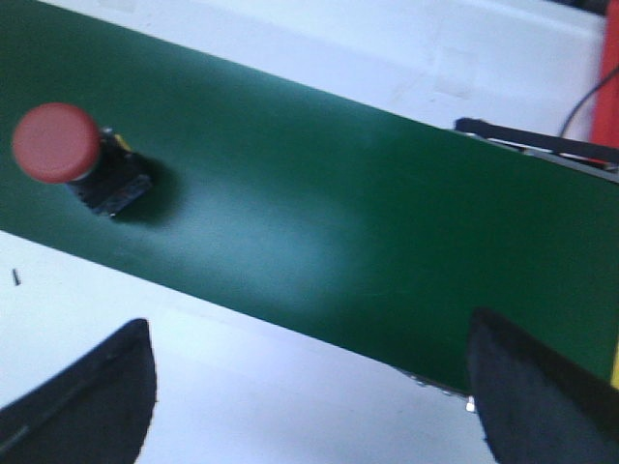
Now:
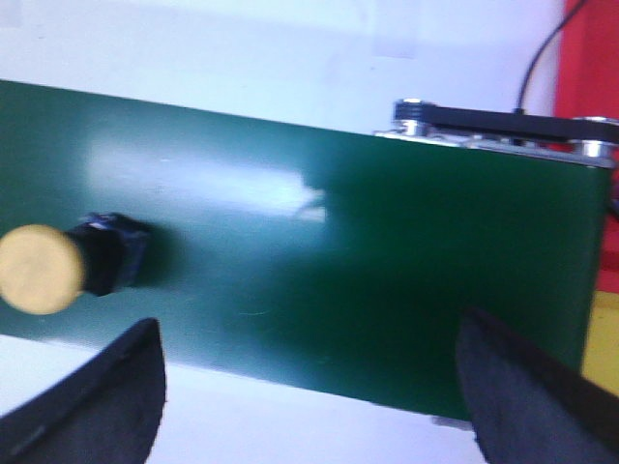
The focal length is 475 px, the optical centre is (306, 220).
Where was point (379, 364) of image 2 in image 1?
[424, 335]
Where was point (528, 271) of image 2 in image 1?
[569, 267]
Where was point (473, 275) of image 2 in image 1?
[519, 264]
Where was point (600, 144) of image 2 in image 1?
out of view
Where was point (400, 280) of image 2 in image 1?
[453, 258]
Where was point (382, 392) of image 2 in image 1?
[424, 364]
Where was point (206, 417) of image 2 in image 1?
[222, 396]
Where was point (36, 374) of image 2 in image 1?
[57, 325]
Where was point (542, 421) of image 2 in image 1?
on the gripper
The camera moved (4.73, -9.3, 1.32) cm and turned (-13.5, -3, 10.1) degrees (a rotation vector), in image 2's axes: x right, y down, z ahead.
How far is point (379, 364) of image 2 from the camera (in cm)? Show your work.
In image 1: (424, 335)
Lens distortion: small
Corrected for the turn = (424, 335) rotated by (13.5, 3, -10.1) degrees = (456, 198)
Disparity in y = 198 - 364 = -166 px
Pixels from centre = 198 - 220 = -22 px
Depth = (focal length * move down - pixels from centre * move ahead) / disparity = (475 * (-9.3) - (-22) * 1.32) / (-166) = (-4417.5 - (-29.04)) / (-166) = -4388.46 / (-166) = 26.4 cm
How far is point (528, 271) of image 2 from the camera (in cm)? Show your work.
In image 1: (569, 267)
Lens distortion: small
Corrected for the turn = (569, 267) rotated by (13.5, 3, -10.1) degrees = (601, 103)
Disparity in y = 103 - 271 = -168 px
Pixels from centre = 103 - 220 = -117 px
Depth = (focal length * move down - pixels from centre * move ahead) / disparity = (475 * (-9.3) - (-117) * 1.32) / (-168) = (-4417.5 - (-154.44)) / (-168) = -4263.06 / (-168) = 25.4 cm
